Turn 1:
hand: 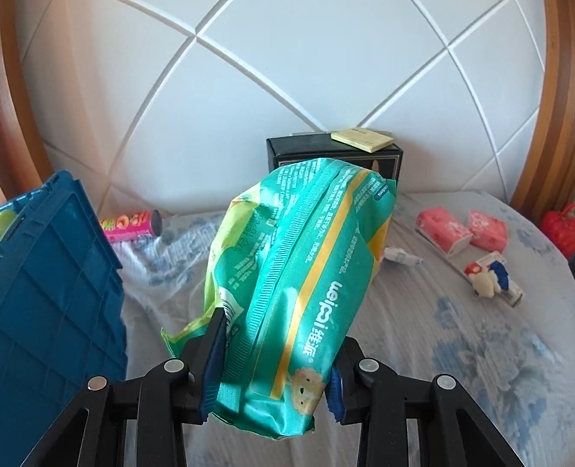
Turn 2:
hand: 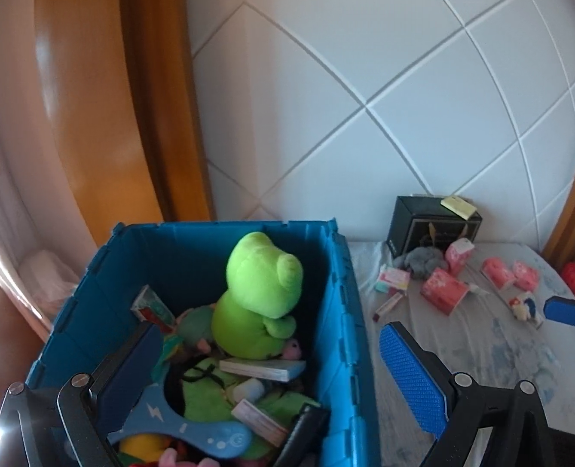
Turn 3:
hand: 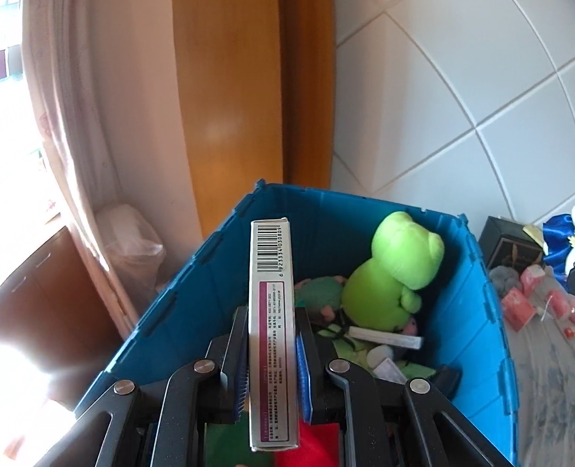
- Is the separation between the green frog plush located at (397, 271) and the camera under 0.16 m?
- nope
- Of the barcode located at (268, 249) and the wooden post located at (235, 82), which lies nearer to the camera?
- the barcode
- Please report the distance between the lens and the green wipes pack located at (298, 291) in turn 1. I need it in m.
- approx. 0.089 m
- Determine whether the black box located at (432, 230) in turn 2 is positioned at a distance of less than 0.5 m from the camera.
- nope
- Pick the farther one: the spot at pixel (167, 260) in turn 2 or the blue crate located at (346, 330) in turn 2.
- the spot at pixel (167, 260) in turn 2
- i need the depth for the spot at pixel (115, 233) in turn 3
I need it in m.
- approx. 0.946 m
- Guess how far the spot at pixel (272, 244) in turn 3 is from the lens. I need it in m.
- approx. 0.127 m
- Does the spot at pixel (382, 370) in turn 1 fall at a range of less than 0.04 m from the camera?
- nope
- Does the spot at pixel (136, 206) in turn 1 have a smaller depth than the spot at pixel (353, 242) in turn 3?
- nope
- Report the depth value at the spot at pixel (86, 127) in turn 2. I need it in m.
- approx. 0.487 m
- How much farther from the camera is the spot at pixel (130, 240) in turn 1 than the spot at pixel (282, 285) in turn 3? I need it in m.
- 0.472 m
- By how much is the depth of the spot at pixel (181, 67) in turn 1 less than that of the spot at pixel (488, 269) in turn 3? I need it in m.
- 0.230 m
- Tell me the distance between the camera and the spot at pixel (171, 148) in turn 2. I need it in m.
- approx. 0.591 m
